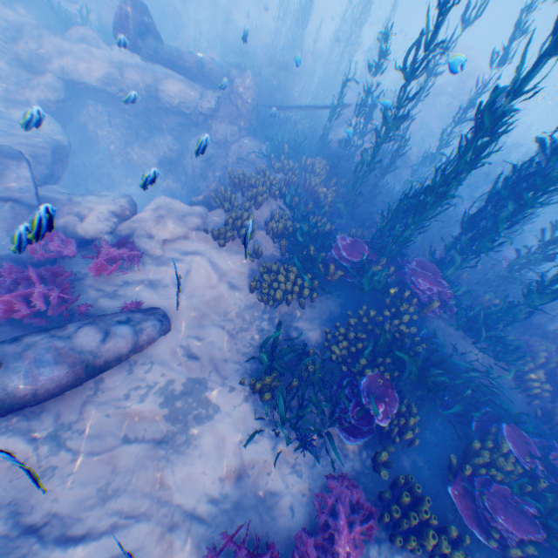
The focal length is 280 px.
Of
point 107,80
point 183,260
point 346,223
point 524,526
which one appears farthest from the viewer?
point 107,80

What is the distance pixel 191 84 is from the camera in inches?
579

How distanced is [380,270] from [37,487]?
831cm

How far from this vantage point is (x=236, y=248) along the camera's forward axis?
28.1 ft

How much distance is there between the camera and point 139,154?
1562 centimetres

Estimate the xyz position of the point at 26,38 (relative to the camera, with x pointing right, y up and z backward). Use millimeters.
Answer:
(-11768, 11199, -13008)

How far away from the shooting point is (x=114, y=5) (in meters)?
17.0

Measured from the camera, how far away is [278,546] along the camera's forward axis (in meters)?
4.84

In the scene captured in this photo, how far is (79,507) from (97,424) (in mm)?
1236

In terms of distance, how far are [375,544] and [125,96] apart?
19.2 metres

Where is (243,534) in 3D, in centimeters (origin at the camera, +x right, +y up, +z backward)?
(-61, -441, -482)

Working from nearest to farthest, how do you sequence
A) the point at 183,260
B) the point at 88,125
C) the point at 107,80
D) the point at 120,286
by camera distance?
the point at 120,286 < the point at 183,260 < the point at 107,80 < the point at 88,125

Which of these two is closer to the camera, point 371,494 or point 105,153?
point 371,494

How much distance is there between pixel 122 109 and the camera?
15094 millimetres

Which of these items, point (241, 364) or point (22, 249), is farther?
point (241, 364)

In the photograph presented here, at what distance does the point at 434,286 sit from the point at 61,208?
10950 mm

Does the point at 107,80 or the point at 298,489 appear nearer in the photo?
the point at 298,489

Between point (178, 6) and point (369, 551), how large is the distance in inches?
1337

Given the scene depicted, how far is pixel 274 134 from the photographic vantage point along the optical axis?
1530 centimetres

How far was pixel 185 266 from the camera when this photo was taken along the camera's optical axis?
7.86 m

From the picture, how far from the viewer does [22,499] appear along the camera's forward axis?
440 centimetres

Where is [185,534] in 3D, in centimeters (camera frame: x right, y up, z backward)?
(-156, -425, -463)

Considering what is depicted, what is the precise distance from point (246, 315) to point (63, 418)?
4.31 meters
